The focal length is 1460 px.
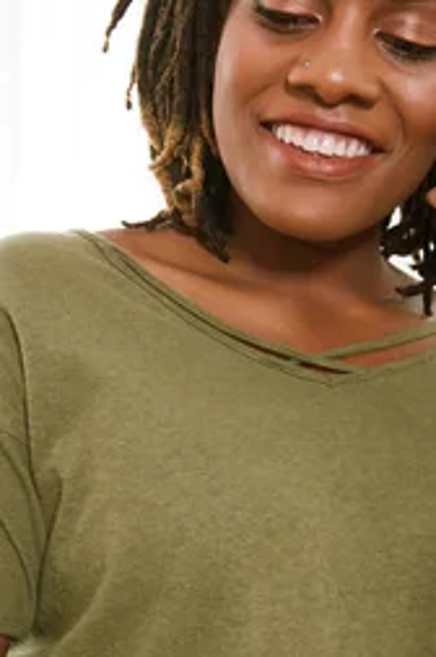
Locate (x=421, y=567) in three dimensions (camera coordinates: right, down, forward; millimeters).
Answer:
(135, 158, 958)

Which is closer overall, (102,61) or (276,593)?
(276,593)

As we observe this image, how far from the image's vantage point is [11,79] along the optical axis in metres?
4.25

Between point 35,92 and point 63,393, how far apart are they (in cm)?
346

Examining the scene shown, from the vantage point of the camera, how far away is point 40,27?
431 centimetres

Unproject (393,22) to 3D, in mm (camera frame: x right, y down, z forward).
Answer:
(122, -212, 1048)

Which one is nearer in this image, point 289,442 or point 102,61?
point 289,442

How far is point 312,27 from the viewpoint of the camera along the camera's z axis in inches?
40.9

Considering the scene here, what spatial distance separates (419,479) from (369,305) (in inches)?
8.4

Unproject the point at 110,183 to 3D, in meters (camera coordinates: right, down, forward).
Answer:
(-0.32, -0.43, 4.42)

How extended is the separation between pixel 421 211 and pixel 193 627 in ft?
1.71

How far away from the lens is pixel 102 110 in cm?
442

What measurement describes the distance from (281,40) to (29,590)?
42 centimetres

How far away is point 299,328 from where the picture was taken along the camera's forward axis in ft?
3.58

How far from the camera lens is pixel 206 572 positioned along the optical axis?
891 mm

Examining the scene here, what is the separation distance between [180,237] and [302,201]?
126 millimetres

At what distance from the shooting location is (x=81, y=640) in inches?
35.4

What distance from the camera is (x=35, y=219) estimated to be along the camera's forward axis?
4.27 m

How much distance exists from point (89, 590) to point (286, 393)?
20 cm

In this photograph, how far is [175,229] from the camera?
3.80ft
